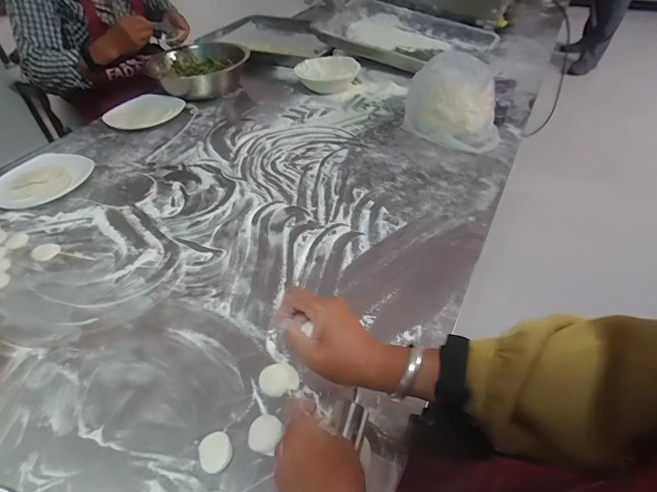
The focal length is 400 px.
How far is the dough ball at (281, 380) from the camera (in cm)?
46.5
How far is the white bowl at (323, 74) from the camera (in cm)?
111.5
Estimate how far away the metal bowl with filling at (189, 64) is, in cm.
114.6
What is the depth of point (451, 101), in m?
0.82
